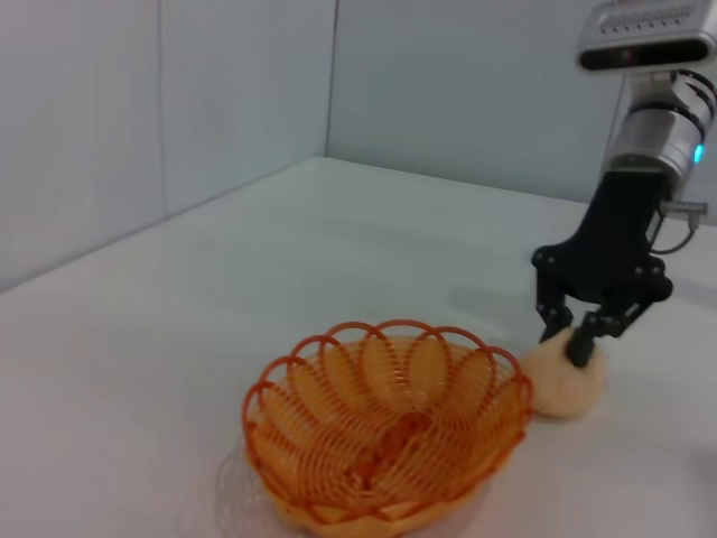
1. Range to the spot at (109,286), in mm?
Measured from the camera, the spot at (109,286) is 542 millimeters away.
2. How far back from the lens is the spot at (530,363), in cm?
Looking through the camera, the spot at (530,363) is about 44.0 centimeters away.
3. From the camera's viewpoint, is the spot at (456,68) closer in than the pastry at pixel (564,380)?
nope
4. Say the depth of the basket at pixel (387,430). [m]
The distance from the camera to the basket at pixel (387,430) is 0.377 meters.
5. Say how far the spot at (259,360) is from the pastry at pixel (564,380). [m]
The direct distance between the spot at (259,360) and the pastry at pixel (564,380) works out to 0.199 meters.
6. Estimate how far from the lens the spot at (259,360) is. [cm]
In camera coordinates, the spot at (259,360) has a depth of 46.4 centimeters.
